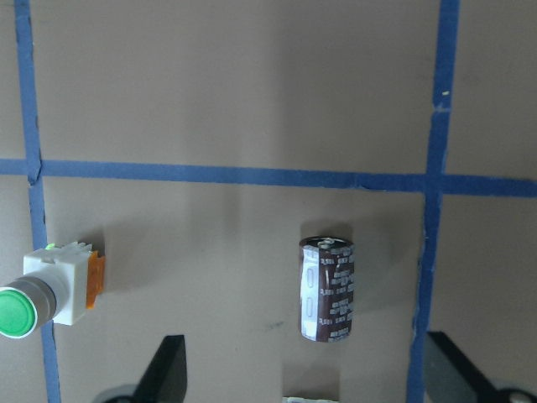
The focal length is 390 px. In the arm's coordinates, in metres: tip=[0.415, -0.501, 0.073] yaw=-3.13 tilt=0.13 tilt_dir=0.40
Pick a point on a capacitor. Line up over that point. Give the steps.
Capacitor: pixel (327, 256)
Going straight down, the gripper lands at: (304, 300)
Error right in the image ≈ 0.011 m
Error up in the image ≈ 0.024 m
Image right, in the arm's axes = (cos(yaw), sin(yaw)) = (cos(-3.13), sin(-3.13)) = (-1.000, -0.012)
Image up, in the arm's axes = (-sin(yaw), cos(yaw)) = (0.012, -1.000)
Move = error right × image right + error up × image up = 0.011 × (-1.000, -0.012) + 0.024 × (0.012, -1.000) = (-0.011, -0.024) m
Goal = tip + move = (0.415, -0.501) + (-0.011, -0.024) = (0.404, -0.525) m
Distance to move = √((-0.011)² + (-0.024)²) = 0.026 m
Lined up to begin with (within 0.02 m)? 0.026 ≥ 0.02, so no
